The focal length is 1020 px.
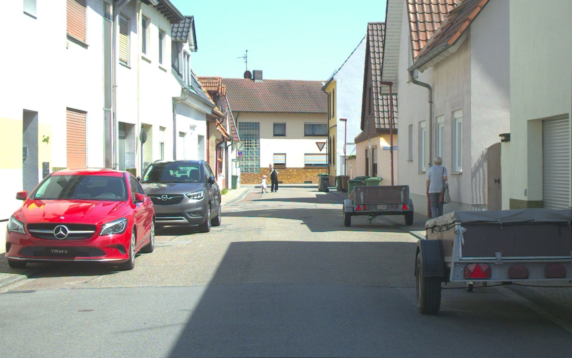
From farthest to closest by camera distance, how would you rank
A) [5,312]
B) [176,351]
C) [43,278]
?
[43,278] > [5,312] > [176,351]

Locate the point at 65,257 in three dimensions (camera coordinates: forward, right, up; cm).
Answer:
(1397, -299, -111)

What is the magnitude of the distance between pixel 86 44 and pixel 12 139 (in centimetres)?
601

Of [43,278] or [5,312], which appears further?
[43,278]

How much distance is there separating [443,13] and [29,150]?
46.8ft

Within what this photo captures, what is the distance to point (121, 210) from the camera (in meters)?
14.6

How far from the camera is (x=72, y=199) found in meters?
16.3

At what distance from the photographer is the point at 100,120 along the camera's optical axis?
79.0 feet

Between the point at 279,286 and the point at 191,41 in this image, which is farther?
the point at 191,41

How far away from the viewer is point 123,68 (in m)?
26.3

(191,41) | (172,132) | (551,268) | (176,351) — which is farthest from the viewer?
(191,41)

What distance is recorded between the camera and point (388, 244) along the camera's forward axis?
751 inches

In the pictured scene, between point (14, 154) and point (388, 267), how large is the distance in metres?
6.66

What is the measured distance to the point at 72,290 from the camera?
1257 cm

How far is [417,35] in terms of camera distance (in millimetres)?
32425

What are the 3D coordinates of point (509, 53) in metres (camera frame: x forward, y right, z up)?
(22.25, 4.91, 2.63)

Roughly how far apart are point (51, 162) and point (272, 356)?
12.1 metres

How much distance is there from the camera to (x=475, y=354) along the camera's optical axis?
821cm

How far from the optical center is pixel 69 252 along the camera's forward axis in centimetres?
1388

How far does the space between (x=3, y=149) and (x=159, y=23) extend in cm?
1576

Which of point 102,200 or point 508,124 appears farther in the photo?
point 508,124

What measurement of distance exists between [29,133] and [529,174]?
878 cm

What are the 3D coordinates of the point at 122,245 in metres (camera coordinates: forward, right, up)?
(14.01, -2.22, -0.95)
